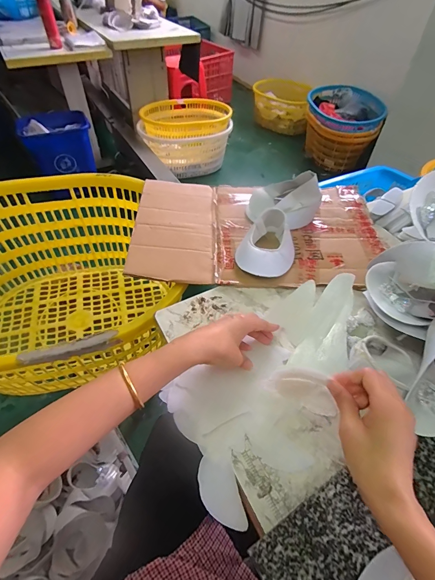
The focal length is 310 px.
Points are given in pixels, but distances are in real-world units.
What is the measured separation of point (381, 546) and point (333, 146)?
2444 millimetres

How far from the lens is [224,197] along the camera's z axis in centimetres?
73.9

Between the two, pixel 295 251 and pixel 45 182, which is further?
pixel 45 182

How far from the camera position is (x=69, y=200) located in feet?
2.623

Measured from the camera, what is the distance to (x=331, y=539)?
330mm

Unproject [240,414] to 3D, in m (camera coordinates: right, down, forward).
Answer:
(0.031, 0.167, 0.419)

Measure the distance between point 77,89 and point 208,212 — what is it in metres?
1.860

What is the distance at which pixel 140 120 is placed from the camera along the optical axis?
217.7 cm

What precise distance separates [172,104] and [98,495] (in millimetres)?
2409

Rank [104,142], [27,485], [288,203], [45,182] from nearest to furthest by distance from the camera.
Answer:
1. [27,485]
2. [288,203]
3. [45,182]
4. [104,142]

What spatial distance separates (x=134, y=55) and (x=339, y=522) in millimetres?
2584

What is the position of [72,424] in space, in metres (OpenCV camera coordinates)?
(-0.146, 0.134, 0.313)

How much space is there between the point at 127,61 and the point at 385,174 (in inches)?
74.19

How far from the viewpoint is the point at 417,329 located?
42.5cm

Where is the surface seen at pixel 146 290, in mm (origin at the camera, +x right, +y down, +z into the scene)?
(-210, 1, 925)

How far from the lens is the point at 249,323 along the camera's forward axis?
436 millimetres

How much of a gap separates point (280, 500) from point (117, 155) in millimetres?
2690

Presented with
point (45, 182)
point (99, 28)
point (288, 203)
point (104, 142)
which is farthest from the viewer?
point (104, 142)

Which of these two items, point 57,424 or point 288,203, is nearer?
point 57,424

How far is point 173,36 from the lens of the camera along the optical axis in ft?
6.317

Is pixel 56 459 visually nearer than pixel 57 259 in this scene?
Yes

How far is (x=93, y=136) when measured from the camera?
211.7 centimetres

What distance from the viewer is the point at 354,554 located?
32.3 cm
